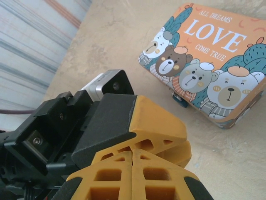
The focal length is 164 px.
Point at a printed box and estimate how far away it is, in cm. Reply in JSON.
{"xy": [216, 58], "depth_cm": 21.0}
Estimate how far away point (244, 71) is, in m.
0.186
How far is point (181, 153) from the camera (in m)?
0.113
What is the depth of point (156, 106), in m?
0.111
